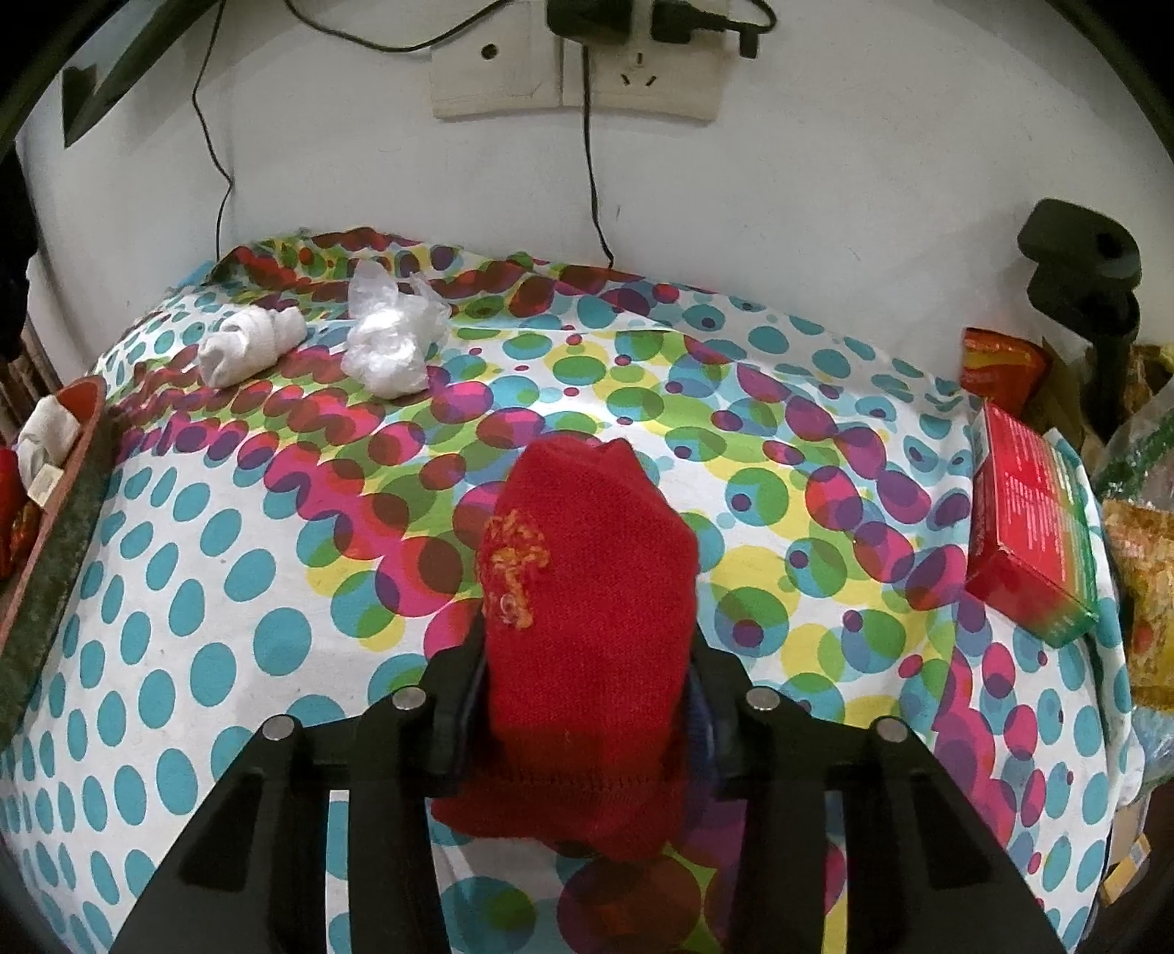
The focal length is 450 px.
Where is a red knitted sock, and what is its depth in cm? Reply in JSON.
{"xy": [584, 588], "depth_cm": 8.1}
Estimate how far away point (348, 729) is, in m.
0.07
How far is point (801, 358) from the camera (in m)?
0.22
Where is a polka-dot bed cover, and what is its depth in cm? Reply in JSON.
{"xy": [221, 588], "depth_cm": 12.8}
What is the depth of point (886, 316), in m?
0.22
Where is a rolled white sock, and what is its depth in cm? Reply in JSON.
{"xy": [250, 346], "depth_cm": 19.4}
